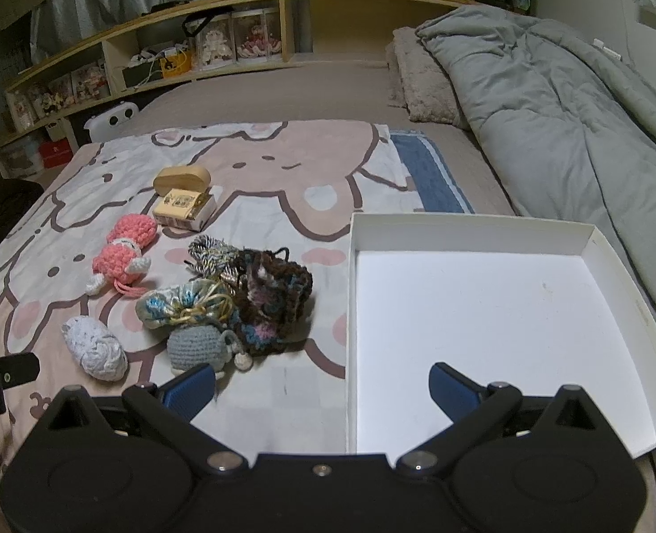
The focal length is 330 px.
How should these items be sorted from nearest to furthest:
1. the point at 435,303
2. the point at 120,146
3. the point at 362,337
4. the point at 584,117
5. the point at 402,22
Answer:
the point at 362,337 → the point at 435,303 → the point at 584,117 → the point at 120,146 → the point at 402,22

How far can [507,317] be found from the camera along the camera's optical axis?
0.950 ft

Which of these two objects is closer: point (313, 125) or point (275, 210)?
point (275, 210)

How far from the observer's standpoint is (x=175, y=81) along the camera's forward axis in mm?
1018

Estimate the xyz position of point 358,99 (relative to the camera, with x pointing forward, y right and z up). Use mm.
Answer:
(803, 83, 448)

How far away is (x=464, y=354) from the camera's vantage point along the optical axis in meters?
0.267

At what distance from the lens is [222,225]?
411 mm

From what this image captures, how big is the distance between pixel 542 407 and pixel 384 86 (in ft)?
3.242

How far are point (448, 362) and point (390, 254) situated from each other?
0.453 ft

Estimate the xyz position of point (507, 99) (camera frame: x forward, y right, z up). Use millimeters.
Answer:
(516, 348, 329)

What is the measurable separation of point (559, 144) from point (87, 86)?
5.472 ft

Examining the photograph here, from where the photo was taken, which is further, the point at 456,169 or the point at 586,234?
the point at 456,169

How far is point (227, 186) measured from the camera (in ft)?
1.553

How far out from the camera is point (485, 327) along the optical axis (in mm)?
284

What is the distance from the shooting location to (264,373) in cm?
26.6

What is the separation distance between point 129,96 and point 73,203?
0.880 m

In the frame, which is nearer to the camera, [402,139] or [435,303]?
[435,303]

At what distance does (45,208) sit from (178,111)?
46.3 cm

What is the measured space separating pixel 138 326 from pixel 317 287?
19.2 cm

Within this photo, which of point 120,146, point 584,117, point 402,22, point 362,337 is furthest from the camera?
point 402,22

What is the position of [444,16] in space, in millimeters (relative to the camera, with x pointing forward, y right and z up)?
(608, 288, 623)

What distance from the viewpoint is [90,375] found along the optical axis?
0.756 feet

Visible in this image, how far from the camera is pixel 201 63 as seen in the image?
101.8cm
